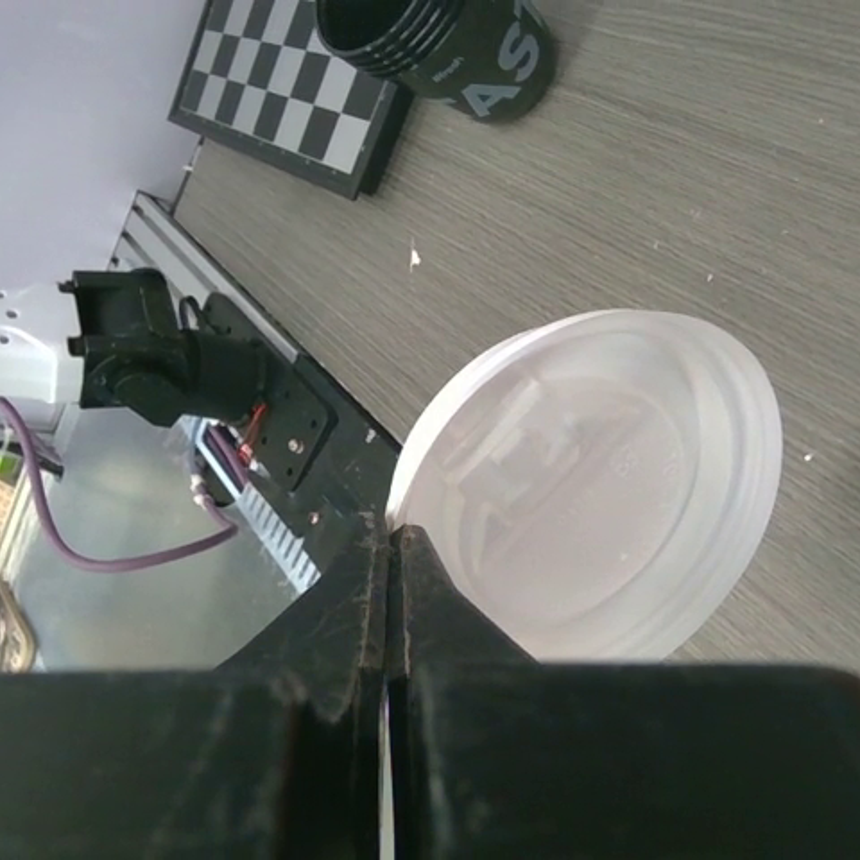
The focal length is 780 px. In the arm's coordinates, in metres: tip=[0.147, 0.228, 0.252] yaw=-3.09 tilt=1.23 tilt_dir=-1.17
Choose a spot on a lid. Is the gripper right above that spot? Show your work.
Lid: at (586, 470)
Spot straight below the gripper: (795, 572)
Gap right in the image ≈ 0.021 m (as if seen from straight overhead; perspective puts the point's pixel left of the landing spot)
Gap up in the image ≈ 0.014 m
Image right, in the arm's axes = (cos(yaw), sin(yaw)) = (cos(-3.09), sin(-3.09)) = (-0.999, -0.052)
Image up, in the arm's axes = (-sin(yaw), cos(yaw)) = (0.052, -0.999)
Move = gap right × image right + gap up × image up = 0.021 × (-0.999, -0.052) + 0.014 × (0.052, -0.999) = (-0.020, -0.015) m
New position = tip + move = (0.147, 0.228) + (-0.020, -0.015) = (0.127, 0.213) m
Length of the move = √((-0.020)² + (-0.015)²) = 0.025 m
Lined up (within 0.02 m)? 0.025 ≥ 0.02, so no
